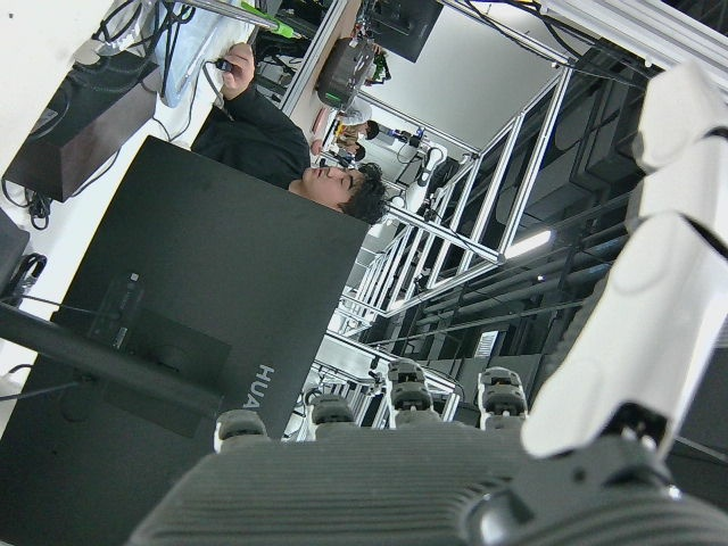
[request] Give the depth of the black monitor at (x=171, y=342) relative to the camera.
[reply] About 64.9 cm.
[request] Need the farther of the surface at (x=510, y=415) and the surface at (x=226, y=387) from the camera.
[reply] The surface at (x=226, y=387).
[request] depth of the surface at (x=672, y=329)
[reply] About 8.5 cm.
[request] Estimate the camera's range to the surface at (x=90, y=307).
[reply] About 65.2 cm.
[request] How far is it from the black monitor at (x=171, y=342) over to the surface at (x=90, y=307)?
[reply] About 11.0 cm.
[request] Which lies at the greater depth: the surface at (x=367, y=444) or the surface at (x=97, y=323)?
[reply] The surface at (x=97, y=323).
